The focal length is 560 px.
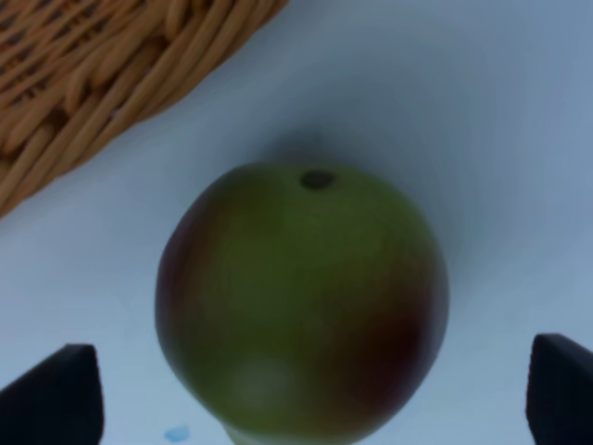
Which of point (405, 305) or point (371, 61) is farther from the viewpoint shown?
point (371, 61)

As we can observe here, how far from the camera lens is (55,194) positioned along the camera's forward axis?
0.20 m

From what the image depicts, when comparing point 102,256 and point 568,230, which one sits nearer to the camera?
point 568,230

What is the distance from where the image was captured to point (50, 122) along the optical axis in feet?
0.40

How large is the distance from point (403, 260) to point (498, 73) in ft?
0.23

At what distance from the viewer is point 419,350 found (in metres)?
0.12

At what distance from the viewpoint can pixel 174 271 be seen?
0.13m

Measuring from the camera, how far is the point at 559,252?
16.4 centimetres

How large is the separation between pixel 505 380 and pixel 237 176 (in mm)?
105

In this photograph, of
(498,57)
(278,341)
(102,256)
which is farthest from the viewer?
(102,256)

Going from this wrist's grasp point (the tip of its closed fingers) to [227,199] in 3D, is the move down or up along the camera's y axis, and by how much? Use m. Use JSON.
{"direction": "up", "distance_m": 0.037}

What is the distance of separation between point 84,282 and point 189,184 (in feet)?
0.18

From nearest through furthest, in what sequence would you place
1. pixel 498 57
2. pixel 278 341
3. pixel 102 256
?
pixel 278 341 < pixel 498 57 < pixel 102 256

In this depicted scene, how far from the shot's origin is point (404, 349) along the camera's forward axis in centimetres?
12.1

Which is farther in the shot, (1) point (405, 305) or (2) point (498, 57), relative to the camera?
(2) point (498, 57)

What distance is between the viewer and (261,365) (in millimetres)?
117

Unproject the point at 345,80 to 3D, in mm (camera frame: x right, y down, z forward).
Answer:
(15, -44, 169)

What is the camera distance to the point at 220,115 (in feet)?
0.59

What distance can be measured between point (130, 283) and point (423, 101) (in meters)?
0.12

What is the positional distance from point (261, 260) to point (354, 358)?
28 millimetres

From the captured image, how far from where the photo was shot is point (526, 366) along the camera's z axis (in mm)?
171

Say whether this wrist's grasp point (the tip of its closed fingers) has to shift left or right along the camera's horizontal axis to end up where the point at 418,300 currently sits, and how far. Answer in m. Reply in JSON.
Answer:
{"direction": "right", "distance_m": 0.022}

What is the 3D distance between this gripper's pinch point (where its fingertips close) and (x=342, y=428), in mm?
15

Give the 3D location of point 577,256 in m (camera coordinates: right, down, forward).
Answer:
(0.081, 0.009, 0.163)

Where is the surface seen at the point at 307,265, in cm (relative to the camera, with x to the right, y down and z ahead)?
(0.2, 0.8, 11.7)

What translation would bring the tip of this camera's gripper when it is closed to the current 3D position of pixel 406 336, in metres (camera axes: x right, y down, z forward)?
(0.019, -0.007, 0.001)

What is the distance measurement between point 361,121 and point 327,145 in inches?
0.50
